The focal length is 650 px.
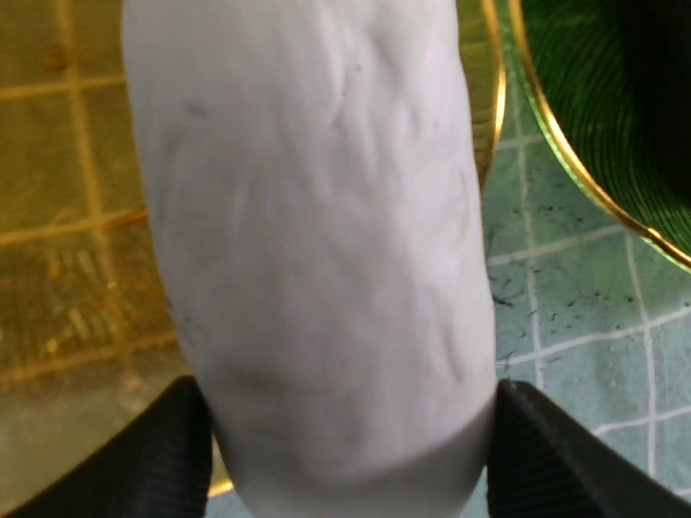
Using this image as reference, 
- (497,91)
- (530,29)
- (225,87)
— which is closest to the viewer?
(225,87)

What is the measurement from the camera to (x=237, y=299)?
90 mm

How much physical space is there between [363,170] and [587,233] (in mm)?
184

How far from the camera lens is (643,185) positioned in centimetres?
24.6

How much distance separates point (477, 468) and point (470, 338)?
0.083ft

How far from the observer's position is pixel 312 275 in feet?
0.284

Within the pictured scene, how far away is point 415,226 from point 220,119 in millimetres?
29

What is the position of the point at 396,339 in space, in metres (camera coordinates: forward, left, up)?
(0.090, -0.007, -0.011)

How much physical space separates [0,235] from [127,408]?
64 millimetres

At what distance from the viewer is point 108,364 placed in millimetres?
199

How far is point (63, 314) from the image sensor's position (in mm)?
194

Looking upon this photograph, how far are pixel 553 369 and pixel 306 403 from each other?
0.587ft

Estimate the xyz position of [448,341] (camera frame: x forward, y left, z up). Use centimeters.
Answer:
(9.2, -1.4, -1.2)

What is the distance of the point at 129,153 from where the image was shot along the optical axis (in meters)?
0.196

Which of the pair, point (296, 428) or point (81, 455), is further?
point (81, 455)

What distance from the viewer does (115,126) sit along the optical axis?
194 mm

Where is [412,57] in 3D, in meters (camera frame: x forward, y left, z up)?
(0.083, -0.008, 0.026)

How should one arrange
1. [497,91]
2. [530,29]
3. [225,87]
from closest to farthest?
[225,87] → [497,91] → [530,29]

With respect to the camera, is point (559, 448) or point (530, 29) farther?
point (530, 29)

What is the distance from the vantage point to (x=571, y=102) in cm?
23.6

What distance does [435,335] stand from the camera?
0.298ft

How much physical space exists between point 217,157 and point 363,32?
24 millimetres
